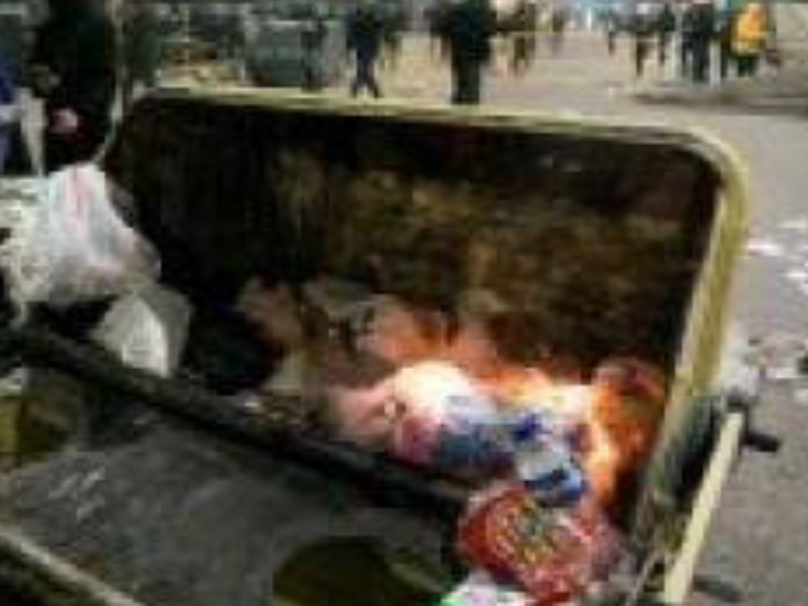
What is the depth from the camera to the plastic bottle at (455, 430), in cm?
256.4
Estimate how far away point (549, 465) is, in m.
2.217
